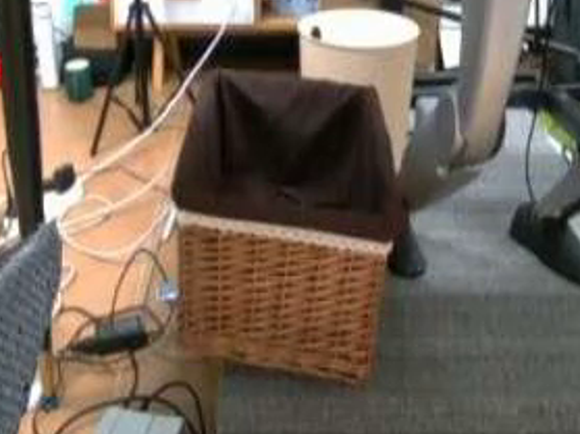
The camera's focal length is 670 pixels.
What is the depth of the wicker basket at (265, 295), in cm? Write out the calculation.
Actual span ≈ 28.3 cm
Edges: (182, 284), (377, 312)
Span in pixels = √((377 − 182)² + (312 − 284)²) = 197 px
Distance from the camera = focal length × actual span ÷ span in pixels = 670 × 28.3 ÷ 197 = 96.2 cm
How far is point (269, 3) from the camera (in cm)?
228.5
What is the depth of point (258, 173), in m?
1.309
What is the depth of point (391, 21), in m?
1.407
